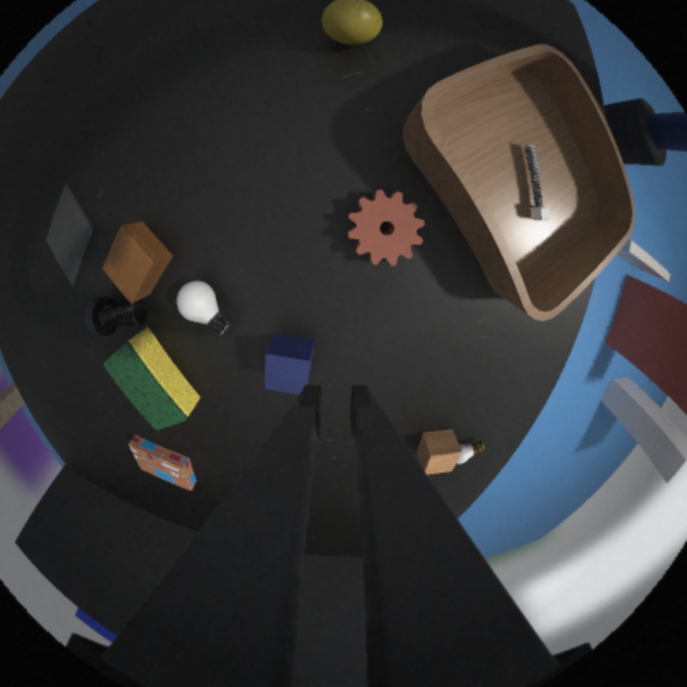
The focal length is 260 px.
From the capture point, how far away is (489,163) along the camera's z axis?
132mm

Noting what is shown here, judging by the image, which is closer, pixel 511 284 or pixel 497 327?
pixel 511 284

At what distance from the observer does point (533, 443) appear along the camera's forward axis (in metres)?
1.266

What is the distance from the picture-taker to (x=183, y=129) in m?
0.117

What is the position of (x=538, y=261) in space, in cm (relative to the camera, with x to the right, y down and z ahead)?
(16.5, -6.5, 16.5)

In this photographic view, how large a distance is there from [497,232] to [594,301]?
1.339m

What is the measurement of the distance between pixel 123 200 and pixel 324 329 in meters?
0.213

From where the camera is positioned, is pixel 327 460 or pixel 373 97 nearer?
pixel 373 97

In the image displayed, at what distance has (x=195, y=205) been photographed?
0.488ft

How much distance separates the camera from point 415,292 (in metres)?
0.183

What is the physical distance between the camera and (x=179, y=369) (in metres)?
0.218

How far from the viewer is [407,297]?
18.5cm

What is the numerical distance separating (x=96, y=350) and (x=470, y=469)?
1.661 ft

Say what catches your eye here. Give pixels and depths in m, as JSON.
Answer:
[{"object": "gear", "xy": [372, 223], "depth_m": 0.145}, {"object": "bolt", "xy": [536, 190], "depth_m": 0.130}, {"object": "sponge", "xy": [152, 381], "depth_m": 0.180}, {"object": "block", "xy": [288, 363], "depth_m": 0.175}, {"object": "bulb", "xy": [201, 305], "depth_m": 0.159}, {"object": "tray", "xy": [506, 176], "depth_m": 0.136}]

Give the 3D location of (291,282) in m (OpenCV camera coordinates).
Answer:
(-0.037, -0.044, 0.179)

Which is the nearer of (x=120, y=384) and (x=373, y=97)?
(x=373, y=97)

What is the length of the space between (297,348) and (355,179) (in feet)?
0.412

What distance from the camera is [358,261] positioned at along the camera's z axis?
17.3 cm
